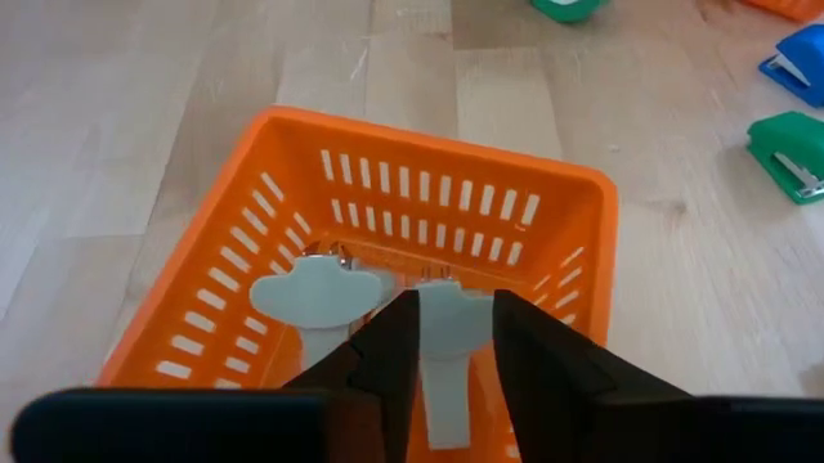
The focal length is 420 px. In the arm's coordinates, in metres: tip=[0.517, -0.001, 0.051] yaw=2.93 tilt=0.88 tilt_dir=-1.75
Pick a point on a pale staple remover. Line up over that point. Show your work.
Pale staple remover: at (444, 337)
Where the gripper would land: (454, 308)
Gap right in the image ~ -0.003 m
Gap up in the image ~ -0.006 m
Image right, in the arm's axes = (cos(yaw), sin(yaw)) = (cos(2.93), sin(2.93)) = (-0.978, 0.210)
Image up, in the arm's axes = (-sin(yaw), cos(yaw)) = (-0.210, -0.978)
Move = gap right * image right + gap up * image up = -0.003 * (-0.978, 0.210) + (-0.006) * (-0.210, -0.978) = (0.004, 0.005) m
New position = tip + move = (0.517, -0.001) + (0.004, 0.005) = (0.521, 0.004) m
Length of the move = sqrt(0.004**2 + 0.005**2) = 0.006 m
Lined up before the move (within 0.02 m)? 0.006 < 0.02, so yes
